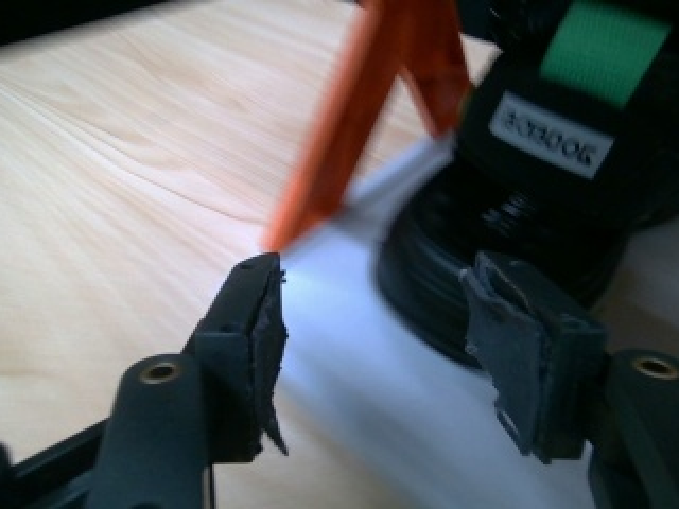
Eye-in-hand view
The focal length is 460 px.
The spot at pixel 442,168 lies at roughly 16 cm from the camera.
The distance from the camera to the spot at pixel 90,393 is 14 cm.
The depth of the spot at pixel 329,200 is 18 cm.
The spot at pixel 30,164 lies at roughly 23 cm from the camera.
